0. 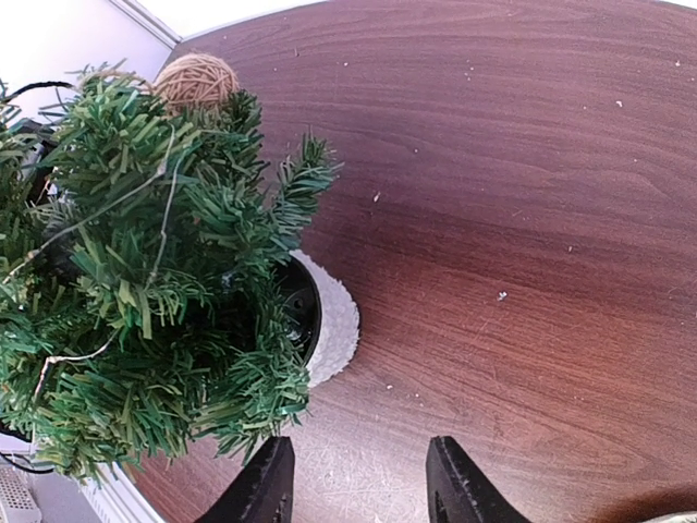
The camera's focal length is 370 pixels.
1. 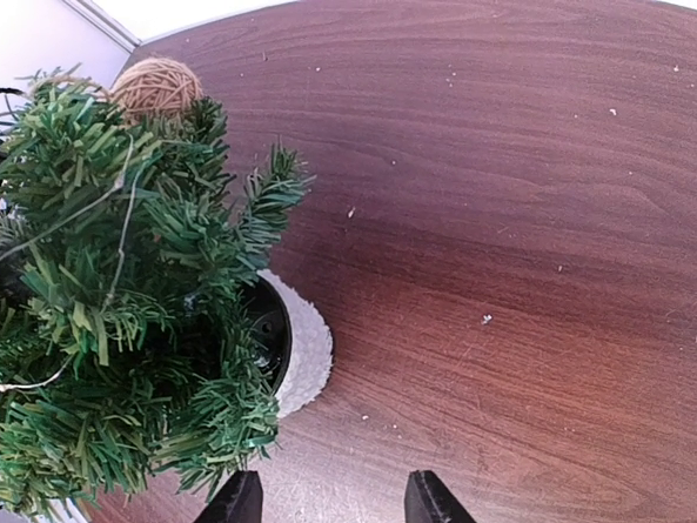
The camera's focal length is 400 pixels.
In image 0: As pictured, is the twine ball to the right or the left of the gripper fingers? left
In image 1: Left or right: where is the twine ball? left
